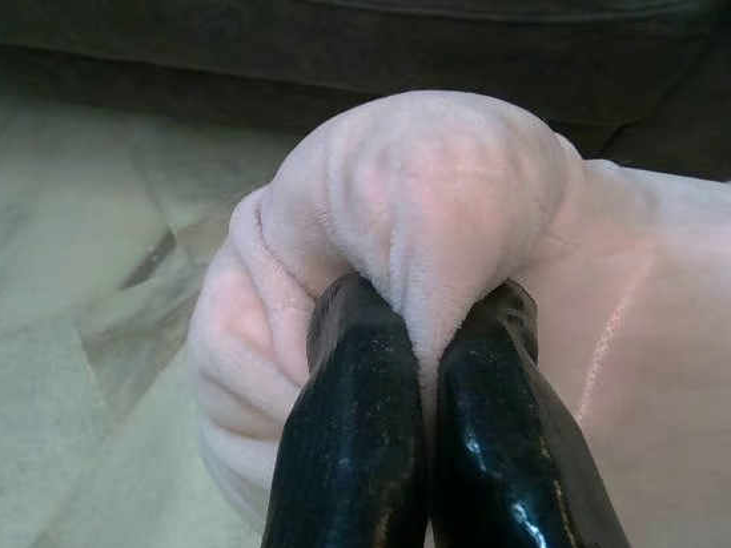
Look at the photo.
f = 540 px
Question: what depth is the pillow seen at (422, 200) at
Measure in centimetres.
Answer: That's 7.4 cm.

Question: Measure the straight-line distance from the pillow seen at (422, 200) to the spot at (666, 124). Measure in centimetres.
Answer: The distance is about 61.5 cm.

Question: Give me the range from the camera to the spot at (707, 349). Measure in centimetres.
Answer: Its depth is about 11.6 cm.

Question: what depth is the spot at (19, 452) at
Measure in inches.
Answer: Roughly 25.6 in from the viewpoint.

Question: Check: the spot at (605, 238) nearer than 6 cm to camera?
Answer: no

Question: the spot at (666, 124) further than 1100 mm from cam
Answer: no

